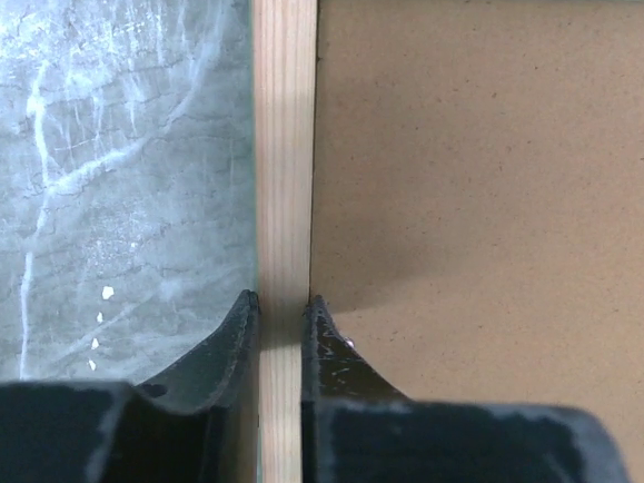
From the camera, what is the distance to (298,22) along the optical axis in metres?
0.119

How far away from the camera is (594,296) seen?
0.175 meters

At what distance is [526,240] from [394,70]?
0.072m

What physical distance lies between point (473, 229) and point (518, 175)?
0.070ft

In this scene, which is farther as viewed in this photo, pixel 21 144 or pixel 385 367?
pixel 385 367

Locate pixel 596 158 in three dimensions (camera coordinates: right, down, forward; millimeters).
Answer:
(86, -26, 152)

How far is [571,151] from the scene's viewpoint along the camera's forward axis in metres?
0.149

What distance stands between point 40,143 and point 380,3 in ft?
0.319

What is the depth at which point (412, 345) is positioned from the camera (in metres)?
0.171

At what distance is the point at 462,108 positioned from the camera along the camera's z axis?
138mm

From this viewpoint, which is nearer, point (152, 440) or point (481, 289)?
point (152, 440)

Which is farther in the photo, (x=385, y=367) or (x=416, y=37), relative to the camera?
(x=385, y=367)

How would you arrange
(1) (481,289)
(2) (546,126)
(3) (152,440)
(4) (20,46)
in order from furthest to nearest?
(1) (481,289), (2) (546,126), (4) (20,46), (3) (152,440)

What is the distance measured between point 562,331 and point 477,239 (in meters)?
0.056

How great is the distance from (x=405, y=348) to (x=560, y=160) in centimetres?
8.0

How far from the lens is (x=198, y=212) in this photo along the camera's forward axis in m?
0.143

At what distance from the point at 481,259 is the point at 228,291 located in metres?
0.084

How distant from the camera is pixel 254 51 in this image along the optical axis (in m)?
0.120

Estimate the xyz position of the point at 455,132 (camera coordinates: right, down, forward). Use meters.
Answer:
(0.039, -0.032, 0.141)

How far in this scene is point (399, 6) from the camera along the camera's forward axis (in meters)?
0.125

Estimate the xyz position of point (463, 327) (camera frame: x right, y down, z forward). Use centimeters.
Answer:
(5.0, 3.1, 17.1)

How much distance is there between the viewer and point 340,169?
14.0 cm

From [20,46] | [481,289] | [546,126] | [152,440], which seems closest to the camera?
[152,440]
